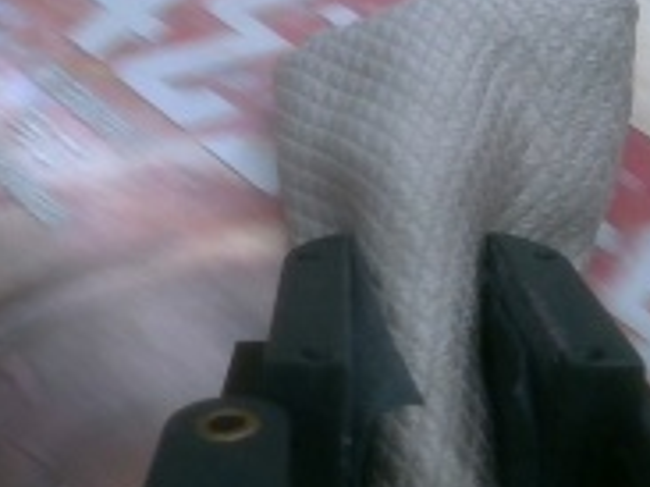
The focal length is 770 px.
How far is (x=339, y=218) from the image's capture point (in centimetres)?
9.4

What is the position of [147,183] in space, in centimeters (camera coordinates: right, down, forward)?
(-2.9, -1.0, 12.6)

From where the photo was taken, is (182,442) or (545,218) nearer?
(182,442)

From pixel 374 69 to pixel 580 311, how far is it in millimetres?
38

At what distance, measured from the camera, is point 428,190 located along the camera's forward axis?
0.284 ft

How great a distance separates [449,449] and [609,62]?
0.056 m

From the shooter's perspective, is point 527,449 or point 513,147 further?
point 513,147

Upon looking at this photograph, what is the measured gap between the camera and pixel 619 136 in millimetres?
105

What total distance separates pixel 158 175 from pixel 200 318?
26mm

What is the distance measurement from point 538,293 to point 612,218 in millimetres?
56

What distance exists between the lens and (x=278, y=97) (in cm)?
10.7

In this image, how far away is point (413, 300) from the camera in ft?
0.273

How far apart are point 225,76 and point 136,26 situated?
2.0 cm

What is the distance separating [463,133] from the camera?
0.090m

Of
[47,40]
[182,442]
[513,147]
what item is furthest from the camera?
[47,40]

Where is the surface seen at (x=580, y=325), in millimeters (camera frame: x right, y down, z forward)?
(25, 8, 73)

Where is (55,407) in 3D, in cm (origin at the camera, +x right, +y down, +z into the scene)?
(-3.7, 2.3, 10.8)

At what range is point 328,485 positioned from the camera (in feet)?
0.229

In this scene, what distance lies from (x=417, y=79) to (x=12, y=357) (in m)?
0.069

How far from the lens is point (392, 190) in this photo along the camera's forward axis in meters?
0.087

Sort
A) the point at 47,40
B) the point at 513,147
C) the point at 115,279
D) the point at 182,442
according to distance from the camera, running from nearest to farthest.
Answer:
the point at 182,442, the point at 513,147, the point at 115,279, the point at 47,40

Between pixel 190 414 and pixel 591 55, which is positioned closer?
pixel 190 414

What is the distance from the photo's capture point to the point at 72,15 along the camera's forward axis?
142 mm
